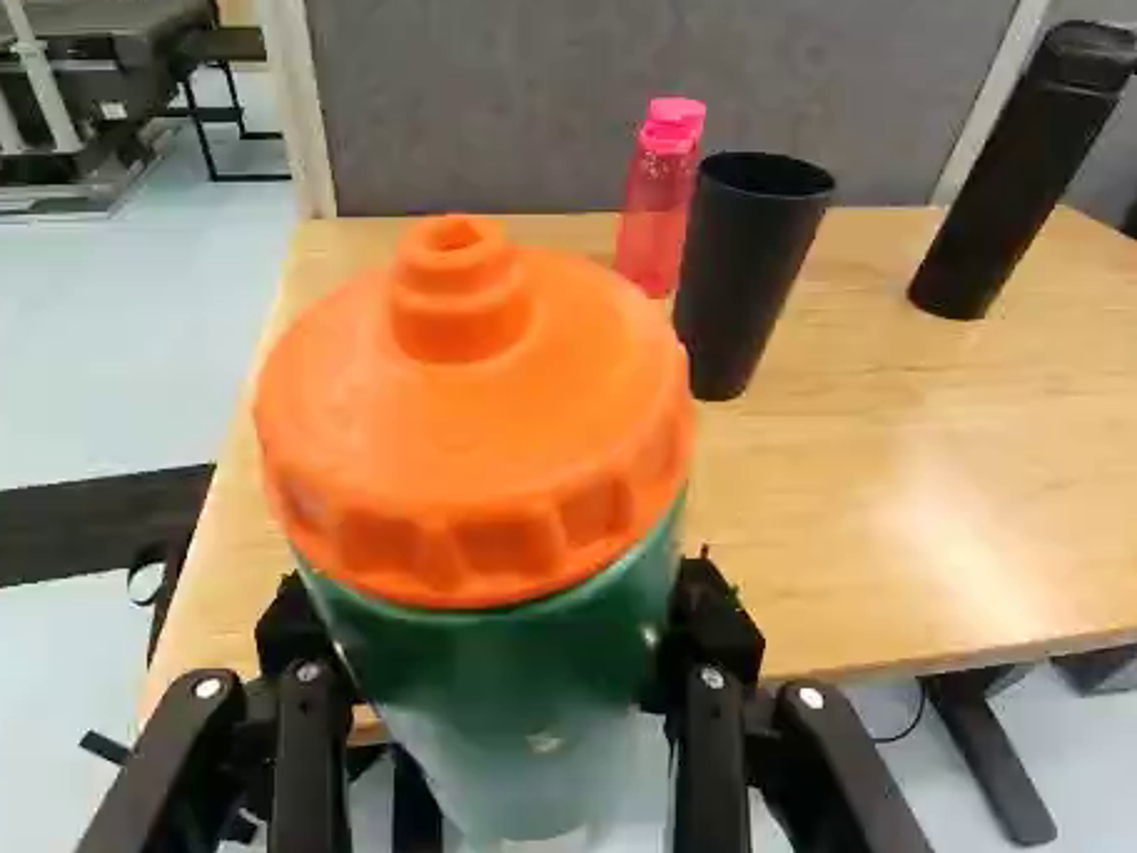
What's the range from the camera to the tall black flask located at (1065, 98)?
0.457 meters

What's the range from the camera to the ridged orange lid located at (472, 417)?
0.076 meters

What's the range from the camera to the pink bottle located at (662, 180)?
0.517 meters

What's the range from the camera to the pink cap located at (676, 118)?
0.493 meters

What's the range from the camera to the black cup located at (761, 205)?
0.365 meters

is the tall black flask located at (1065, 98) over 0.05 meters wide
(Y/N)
Y

